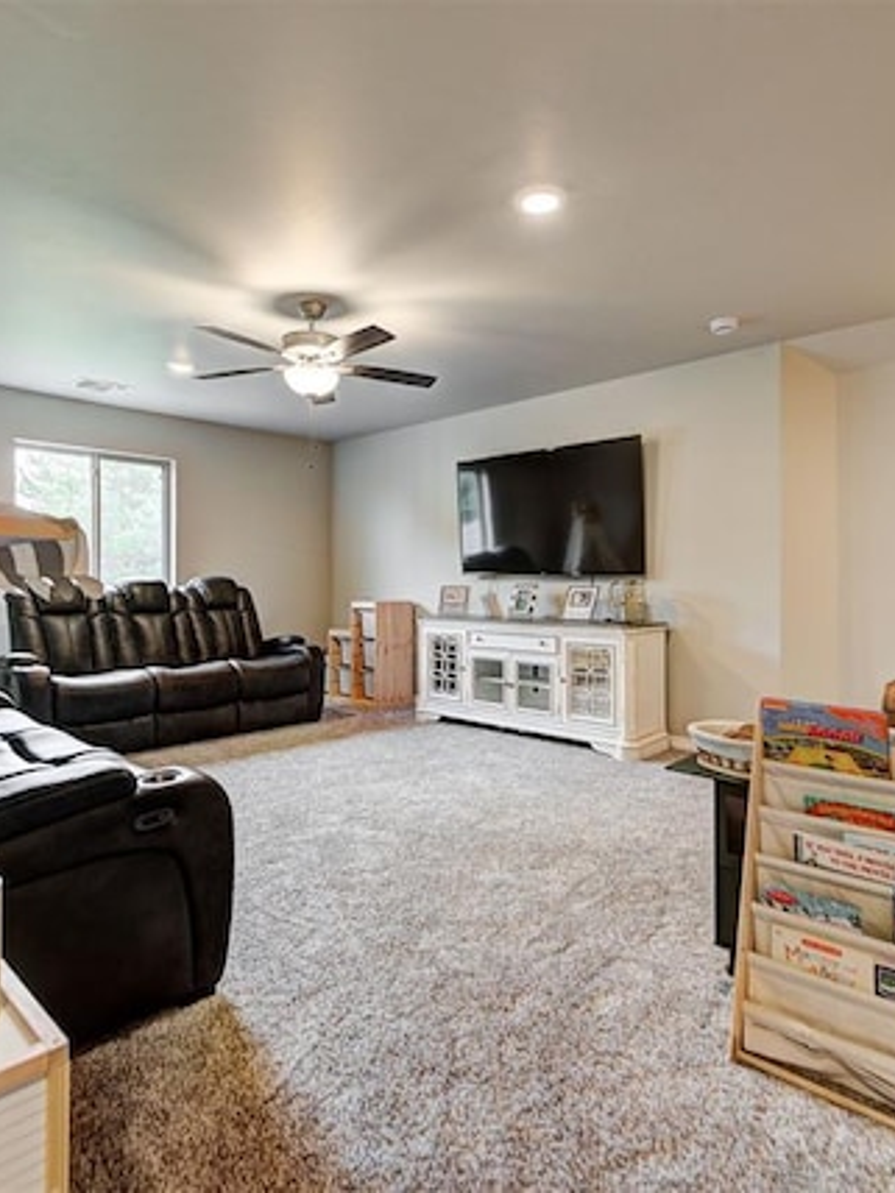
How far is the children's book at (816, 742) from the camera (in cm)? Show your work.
Endpoints: (758, 728), (889, 746)
Physical span ≈ 28.7 cm
Apparent span = √((889 - 758)² + (746 - 728)²) = 132 px
Focal length ≈ 750 px
Distance from the camera = focal length · physical span / apparent span = 750 · 28.7 / 132 = 163.1 cm
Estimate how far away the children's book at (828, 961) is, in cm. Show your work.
Endpoints: (770, 940), (874, 974)
Physical span ≈ 23.4 cm
Apparent span = √((874 - 770)² + (974 - 940)²) = 109 px
Distance from the camera = focal length · physical span / apparent span = 750 · 23.4 / 109 = 161.0 cm
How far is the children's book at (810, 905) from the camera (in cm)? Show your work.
Endpoints: (758, 895), (862, 919)
Physical span ≈ 23.3 cm
Apparent span = √((862 - 758)² + (919 - 895)²) = 107 px
Distance from the camera = focal length · physical span / apparent span = 750 · 23.3 / 107 = 163.3 cm
